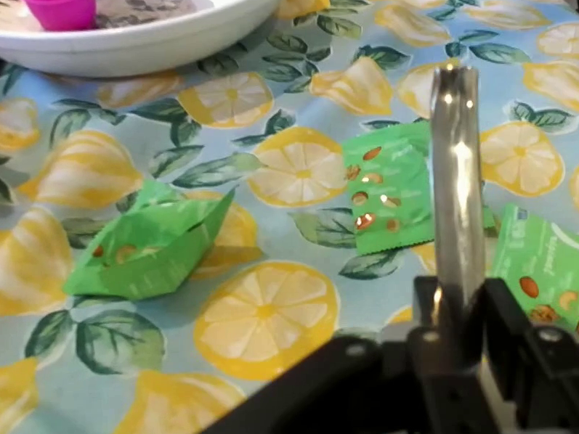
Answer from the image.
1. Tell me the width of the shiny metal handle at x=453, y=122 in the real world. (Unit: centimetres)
1.4 cm
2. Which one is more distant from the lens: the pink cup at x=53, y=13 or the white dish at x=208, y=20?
the pink cup
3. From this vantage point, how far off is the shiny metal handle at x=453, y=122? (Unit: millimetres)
159 mm
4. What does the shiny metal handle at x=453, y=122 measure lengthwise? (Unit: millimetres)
79 mm
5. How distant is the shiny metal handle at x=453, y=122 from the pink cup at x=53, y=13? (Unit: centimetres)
45.0 cm
